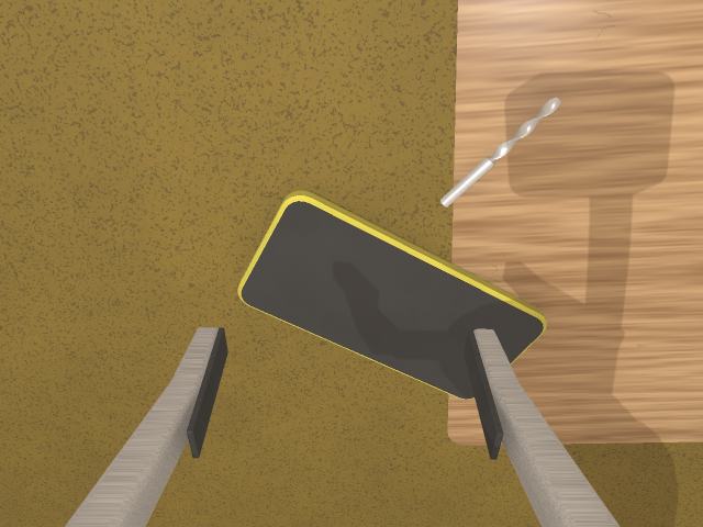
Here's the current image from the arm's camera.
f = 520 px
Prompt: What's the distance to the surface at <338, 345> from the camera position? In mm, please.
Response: Roughly 275 millimetres.

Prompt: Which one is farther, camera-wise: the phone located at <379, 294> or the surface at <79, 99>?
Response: The phone located at <379, 294> is the more distant one.

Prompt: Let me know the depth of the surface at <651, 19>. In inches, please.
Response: Close to 7.5 inches.

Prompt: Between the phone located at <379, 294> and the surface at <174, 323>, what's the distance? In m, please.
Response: roughly 0.114 metres

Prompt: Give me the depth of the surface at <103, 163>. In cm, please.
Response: Roughly 23.3 centimetres from the viewpoint.

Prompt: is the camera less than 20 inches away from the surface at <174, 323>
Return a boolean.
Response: True

